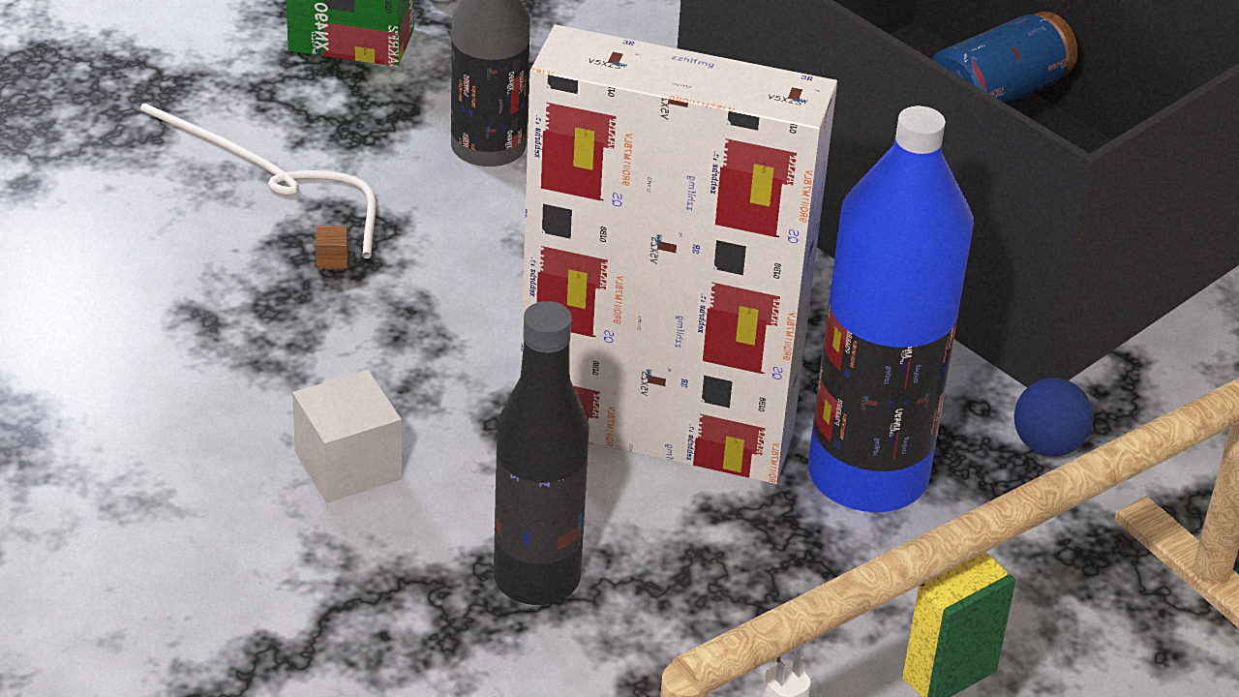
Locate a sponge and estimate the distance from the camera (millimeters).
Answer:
[958, 627], 1623 millimeters

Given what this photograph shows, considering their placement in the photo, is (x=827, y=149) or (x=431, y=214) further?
(x=431, y=214)

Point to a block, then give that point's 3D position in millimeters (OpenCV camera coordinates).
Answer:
[347,436], at (-187, 60, 1843)

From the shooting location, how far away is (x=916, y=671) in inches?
65.37

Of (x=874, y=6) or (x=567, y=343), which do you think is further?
(x=874, y=6)

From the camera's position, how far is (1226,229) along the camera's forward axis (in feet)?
6.803

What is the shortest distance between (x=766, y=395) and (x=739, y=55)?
34.5cm

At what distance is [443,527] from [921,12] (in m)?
0.747

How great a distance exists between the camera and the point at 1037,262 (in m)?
1.935

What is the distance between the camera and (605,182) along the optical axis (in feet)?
5.833

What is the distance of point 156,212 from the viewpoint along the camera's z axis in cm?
211.0

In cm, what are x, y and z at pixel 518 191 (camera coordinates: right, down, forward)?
(-8.1, -12.6, 215.3)

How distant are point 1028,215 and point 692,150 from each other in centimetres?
30.5

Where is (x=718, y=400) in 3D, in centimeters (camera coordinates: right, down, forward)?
(6.9, 3.6, 187.4)

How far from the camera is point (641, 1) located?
2.367 metres

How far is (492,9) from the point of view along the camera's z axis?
208.8cm

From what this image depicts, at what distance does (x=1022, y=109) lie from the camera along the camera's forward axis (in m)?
2.266

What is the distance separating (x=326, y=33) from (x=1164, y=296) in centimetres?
73.4

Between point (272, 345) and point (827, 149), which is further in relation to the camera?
point (272, 345)
